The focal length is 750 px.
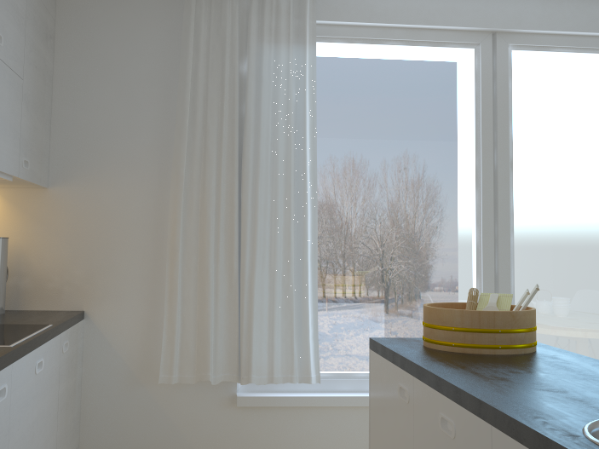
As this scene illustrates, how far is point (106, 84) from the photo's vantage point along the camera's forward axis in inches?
148

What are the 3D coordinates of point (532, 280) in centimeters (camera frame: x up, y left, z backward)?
(-30, -124, -410)

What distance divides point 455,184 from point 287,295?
3.63 ft

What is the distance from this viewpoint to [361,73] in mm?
4019

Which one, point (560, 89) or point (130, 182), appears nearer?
point (130, 182)

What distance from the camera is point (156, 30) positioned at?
379 centimetres

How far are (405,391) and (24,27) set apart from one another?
7.00 ft

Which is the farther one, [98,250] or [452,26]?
[452,26]

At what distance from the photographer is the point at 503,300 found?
2.79 m

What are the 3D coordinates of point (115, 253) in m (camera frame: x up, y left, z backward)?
(-0.14, 0.92, -3.74)

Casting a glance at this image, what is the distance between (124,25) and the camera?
3.77 metres

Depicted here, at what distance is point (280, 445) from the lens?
3.82 m

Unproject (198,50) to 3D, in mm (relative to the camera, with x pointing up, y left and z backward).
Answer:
(880, 509, -3761)

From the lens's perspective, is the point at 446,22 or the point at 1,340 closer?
the point at 1,340

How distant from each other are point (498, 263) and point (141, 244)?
1.87m

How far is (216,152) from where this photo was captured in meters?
3.75

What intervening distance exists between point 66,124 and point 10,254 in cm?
70

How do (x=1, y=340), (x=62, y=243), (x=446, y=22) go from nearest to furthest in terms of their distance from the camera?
(x=1, y=340) → (x=62, y=243) → (x=446, y=22)

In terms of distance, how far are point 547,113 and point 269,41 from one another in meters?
1.58

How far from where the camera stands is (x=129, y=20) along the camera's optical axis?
12.4ft

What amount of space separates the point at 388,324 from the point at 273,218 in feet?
2.79

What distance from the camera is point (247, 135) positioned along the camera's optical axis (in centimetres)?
374

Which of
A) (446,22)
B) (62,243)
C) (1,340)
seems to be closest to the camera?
(1,340)
